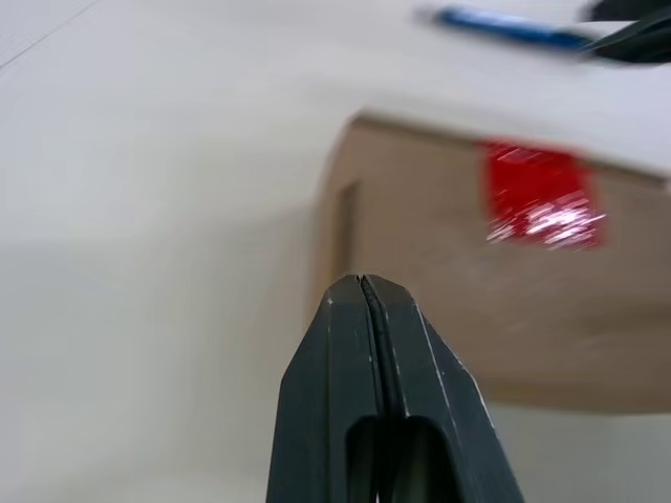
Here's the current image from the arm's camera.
Compared with the spot at pixel 345,365, is the spot at pixel 58,29 farther from the camera? yes
Report the depth value at the spot at pixel 492,33. No need to be exact. Reply in plain English. Estimated at 10 inches.
In three-dimensional space, how far apart are the spot at pixel 492,33 and the spot at pixel 386,339? No need to be exact. Reply in plain English. They're about 11 inches apart.
